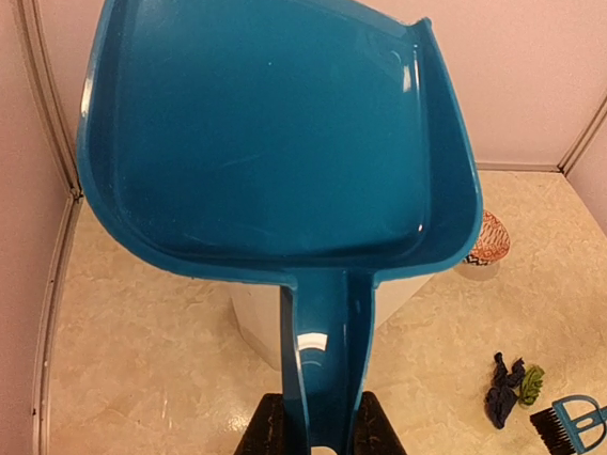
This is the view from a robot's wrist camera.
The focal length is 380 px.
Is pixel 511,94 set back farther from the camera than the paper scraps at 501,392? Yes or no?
Yes

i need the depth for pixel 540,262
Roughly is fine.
623 millimeters.

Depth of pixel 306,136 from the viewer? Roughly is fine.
Roughly 110 millimeters from the viewpoint.

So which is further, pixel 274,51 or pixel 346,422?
I think pixel 274,51.

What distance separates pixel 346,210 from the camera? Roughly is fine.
Close to 112 millimeters.

